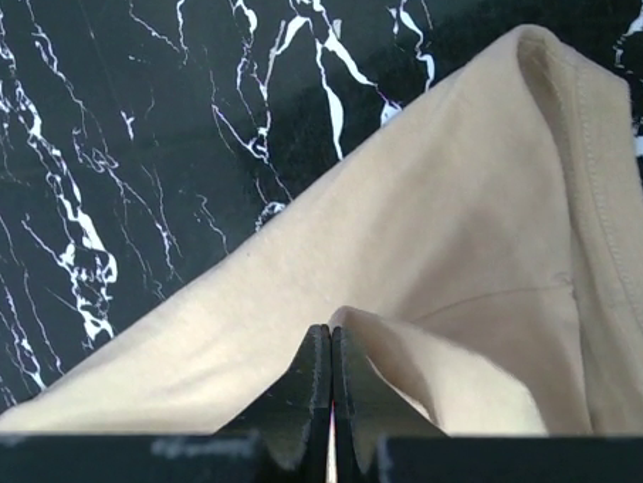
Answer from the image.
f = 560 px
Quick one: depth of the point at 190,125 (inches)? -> 11.8
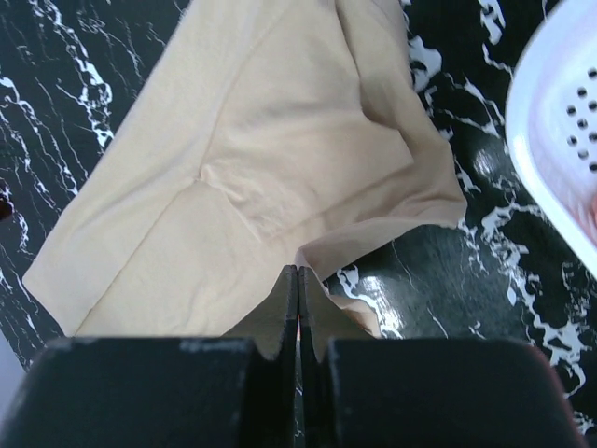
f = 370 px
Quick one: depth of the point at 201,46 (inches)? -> 13.5
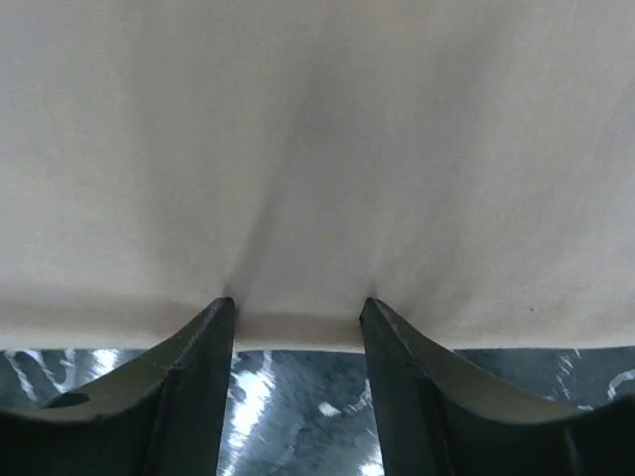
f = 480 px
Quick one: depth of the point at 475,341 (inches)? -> 6.0
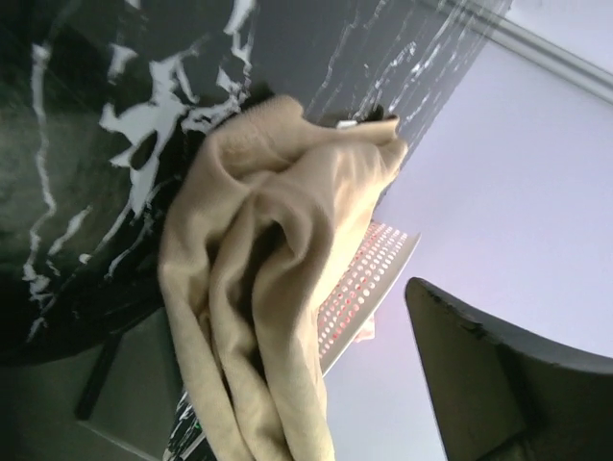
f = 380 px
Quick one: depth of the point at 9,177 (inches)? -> 2.4
